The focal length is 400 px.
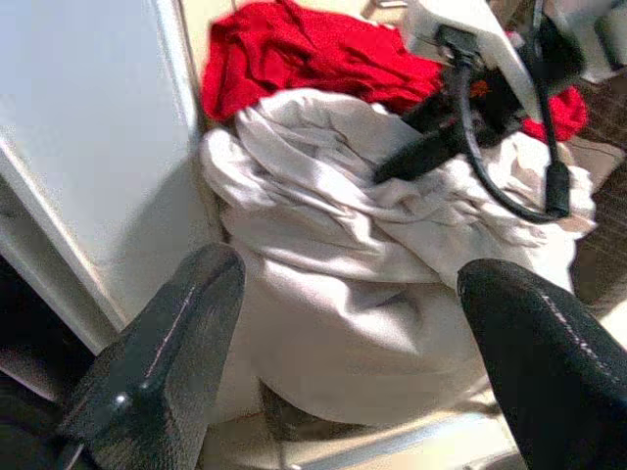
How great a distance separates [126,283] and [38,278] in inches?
3.27

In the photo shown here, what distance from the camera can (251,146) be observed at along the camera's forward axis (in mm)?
286

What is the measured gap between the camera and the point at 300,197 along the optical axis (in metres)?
0.280

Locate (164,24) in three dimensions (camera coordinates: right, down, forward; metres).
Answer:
(-0.103, -0.141, 0.266)

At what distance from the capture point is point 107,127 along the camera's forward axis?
0.305m

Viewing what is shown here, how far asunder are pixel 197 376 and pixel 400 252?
22.5cm

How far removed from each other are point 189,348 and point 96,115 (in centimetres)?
29.0

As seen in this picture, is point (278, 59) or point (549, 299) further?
point (278, 59)

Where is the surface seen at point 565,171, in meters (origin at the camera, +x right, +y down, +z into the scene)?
(0.136, -0.034, 0.216)

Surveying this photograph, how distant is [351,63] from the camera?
0.379 m

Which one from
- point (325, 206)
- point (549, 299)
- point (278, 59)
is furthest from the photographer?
point (278, 59)

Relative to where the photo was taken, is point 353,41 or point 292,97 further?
point 353,41

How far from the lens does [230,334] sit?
0.313ft

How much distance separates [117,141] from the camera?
1.036 feet

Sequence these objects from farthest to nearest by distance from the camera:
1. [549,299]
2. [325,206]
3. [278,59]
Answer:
[278,59] → [325,206] → [549,299]

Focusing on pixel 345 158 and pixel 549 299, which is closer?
pixel 549 299

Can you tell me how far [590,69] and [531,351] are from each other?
214 millimetres

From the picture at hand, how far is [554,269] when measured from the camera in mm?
288

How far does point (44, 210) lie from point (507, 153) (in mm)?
380

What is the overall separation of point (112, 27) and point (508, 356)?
293mm

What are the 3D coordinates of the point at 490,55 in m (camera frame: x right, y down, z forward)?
(0.095, -0.099, 0.219)

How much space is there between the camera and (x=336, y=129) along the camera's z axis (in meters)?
0.288

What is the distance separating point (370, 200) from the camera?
27.9 centimetres
